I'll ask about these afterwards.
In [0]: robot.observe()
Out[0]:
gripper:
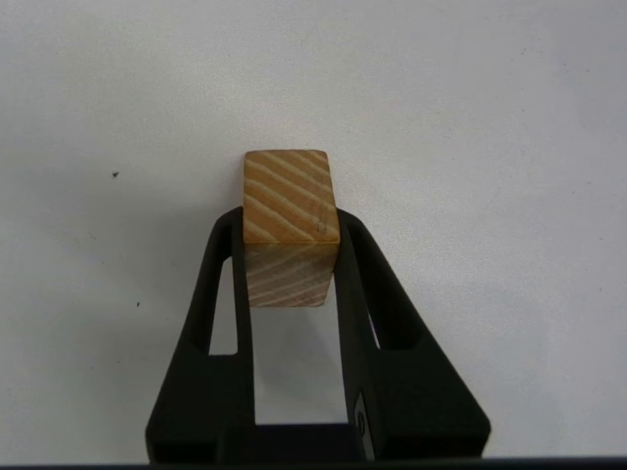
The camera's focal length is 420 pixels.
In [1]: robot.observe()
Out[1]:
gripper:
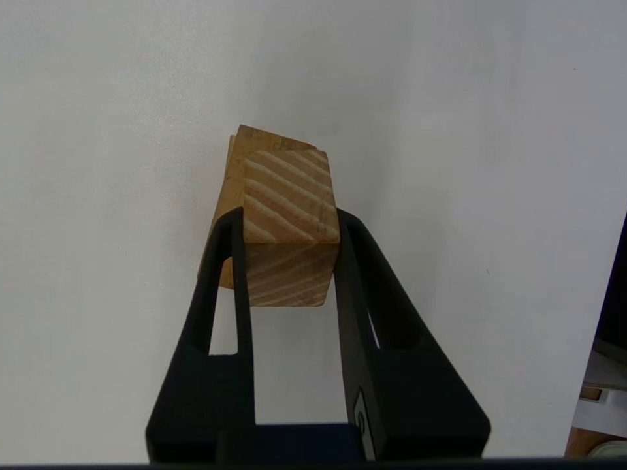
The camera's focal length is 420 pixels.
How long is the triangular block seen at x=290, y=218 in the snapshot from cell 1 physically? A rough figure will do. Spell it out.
Five centimetres.

